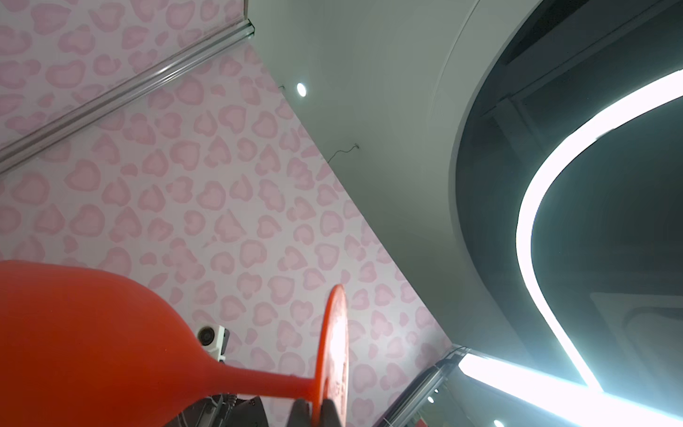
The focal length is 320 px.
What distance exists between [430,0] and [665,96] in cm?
100.3

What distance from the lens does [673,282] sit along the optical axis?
5.428 ft

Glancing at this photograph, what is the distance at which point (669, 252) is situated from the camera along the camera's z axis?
1.697 metres

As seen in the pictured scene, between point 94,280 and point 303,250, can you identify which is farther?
point 303,250

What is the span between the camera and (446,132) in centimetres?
203.3

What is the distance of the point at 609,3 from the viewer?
1.573 m

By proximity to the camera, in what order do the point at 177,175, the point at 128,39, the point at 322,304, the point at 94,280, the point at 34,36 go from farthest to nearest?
the point at 322,304
the point at 177,175
the point at 128,39
the point at 34,36
the point at 94,280

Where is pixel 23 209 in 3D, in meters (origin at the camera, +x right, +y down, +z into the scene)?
(-0.694, -0.009, 0.624)

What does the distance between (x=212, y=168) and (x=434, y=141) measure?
1.665m

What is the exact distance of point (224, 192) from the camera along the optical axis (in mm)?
789

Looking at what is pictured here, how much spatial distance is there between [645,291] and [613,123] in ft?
3.017

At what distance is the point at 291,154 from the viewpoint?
0.870 metres

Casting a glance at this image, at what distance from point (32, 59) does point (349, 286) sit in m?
0.795

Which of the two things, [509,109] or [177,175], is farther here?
[509,109]

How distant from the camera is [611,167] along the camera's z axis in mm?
1779

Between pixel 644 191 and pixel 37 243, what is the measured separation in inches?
95.09

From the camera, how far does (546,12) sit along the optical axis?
69.09 inches

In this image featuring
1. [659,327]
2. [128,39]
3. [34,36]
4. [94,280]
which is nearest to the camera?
[94,280]

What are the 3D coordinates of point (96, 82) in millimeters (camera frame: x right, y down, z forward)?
(-532, -264, 653)

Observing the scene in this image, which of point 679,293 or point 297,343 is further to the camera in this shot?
point 679,293

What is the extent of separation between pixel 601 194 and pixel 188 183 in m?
2.098

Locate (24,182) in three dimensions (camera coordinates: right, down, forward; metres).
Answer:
(-0.696, -0.065, 0.632)

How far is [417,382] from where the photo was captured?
865 mm
